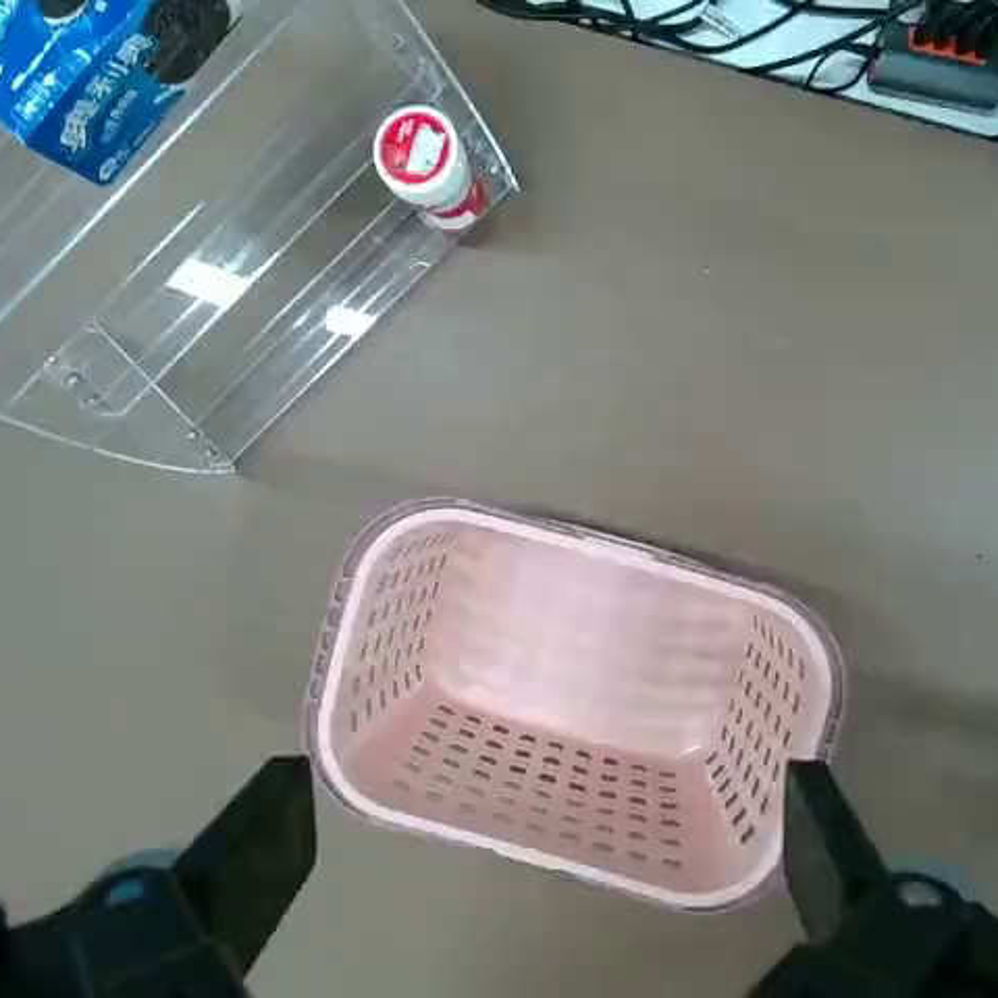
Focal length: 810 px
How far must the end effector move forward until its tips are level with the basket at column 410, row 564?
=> 378 millimeters
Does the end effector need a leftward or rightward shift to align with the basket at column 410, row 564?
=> left
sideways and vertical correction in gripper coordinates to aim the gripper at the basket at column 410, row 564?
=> 122 millimeters left; 34 millimeters down
